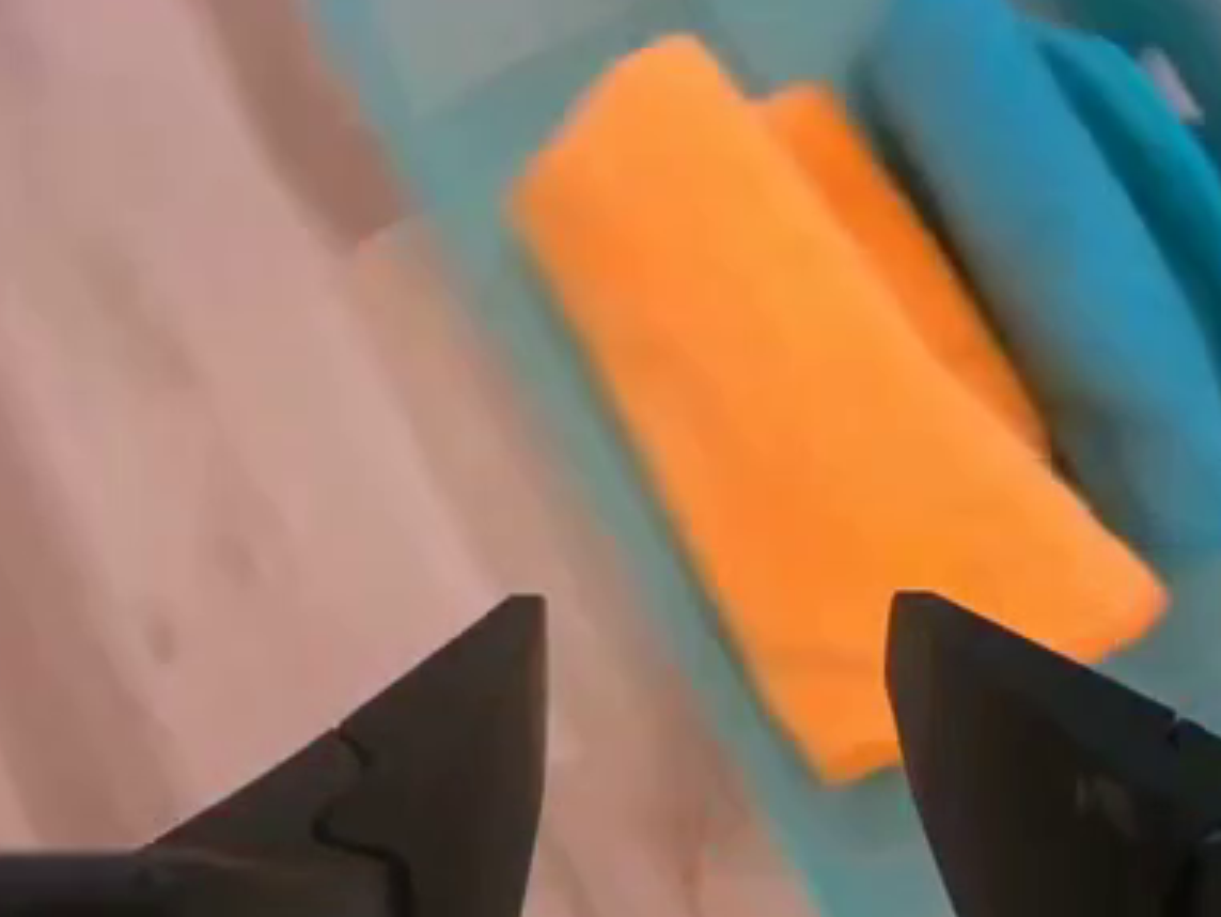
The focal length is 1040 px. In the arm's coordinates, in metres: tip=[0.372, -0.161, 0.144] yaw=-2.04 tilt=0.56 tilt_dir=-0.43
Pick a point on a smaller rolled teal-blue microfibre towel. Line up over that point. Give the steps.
Smaller rolled teal-blue microfibre towel: at (1097, 235)
Where the gripper would land: (673, 648)
Offset right in the image ≈ 0.100 m
Offset up in the image ≈ 0.095 m
Image right, in the arm's axes = (cos(yaw), sin(yaw)) = (cos(-2.04), sin(-2.04)) = (-0.452, -0.892)
Image up, in the arm's axes = (-sin(yaw), cos(yaw)) = (0.892, -0.452)
Move = offset right * image right + offset up * image up = 0.100 * (-0.452, -0.892) + 0.095 * (0.892, -0.452) = (0.040, -0.132) m
Goal = tip + move = (0.372, -0.161) + (0.040, -0.132) = (0.412, -0.293) m
Distance to move = sqrt(0.040^2 + (-0.132)^2) = 0.138 m
Lined up before the move (within 0.02 m)? 0.138 >= 0.02, so no
